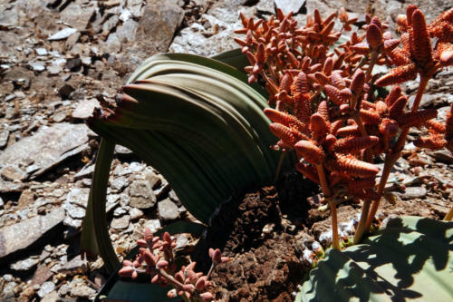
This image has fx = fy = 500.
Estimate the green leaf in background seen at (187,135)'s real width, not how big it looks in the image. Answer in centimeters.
21.0 centimeters, roughly.
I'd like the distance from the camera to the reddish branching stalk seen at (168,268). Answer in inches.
Depth: 20.5 inches.
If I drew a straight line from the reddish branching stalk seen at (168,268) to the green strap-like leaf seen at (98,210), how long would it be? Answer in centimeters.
Best guess: 16.8 centimeters.
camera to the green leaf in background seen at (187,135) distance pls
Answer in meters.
The green leaf in background seen at (187,135) sits about 0.637 meters away.
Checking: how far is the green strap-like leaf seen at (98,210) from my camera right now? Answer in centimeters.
Somewhere near 64.2 centimeters.
